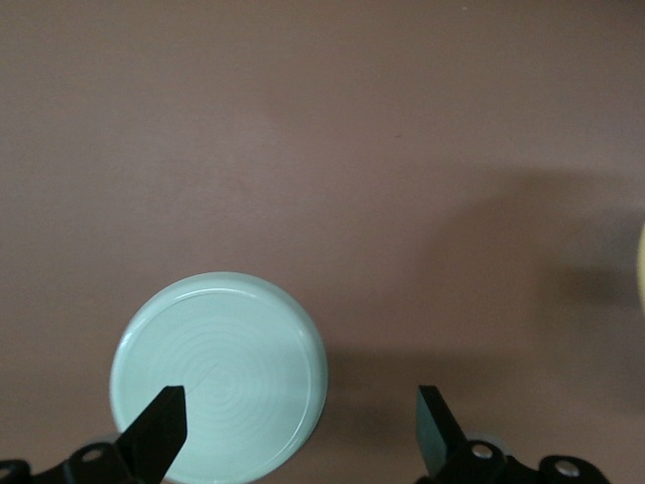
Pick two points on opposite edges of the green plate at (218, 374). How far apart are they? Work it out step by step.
Real size ~ 17.4 cm
Opposite edges: (143, 306), (297, 450)
Size in the image = sqrt((297 - 143)**2 + (450 - 306)**2) = 211 px
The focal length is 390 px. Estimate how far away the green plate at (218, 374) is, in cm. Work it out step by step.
Distance from the camera = focal length * real size / size in the image = 390 * 17.4 / 211 = 32.2 cm
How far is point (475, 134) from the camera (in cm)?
35.7
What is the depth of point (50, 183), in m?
0.334
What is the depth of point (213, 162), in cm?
34.5
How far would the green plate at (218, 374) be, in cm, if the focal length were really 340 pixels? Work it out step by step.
Distance from the camera = focal length * real size / size in the image = 340 * 17.4 / 211 = 28.0 cm
